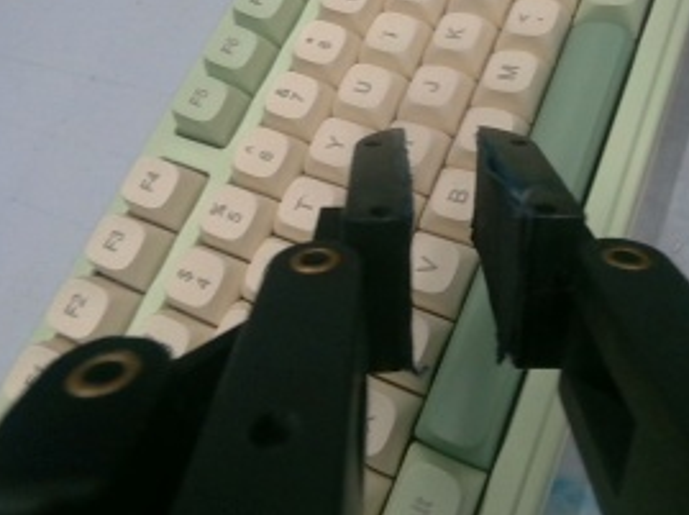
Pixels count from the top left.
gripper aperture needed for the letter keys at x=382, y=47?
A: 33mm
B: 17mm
B
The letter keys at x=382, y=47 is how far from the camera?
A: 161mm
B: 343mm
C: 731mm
A
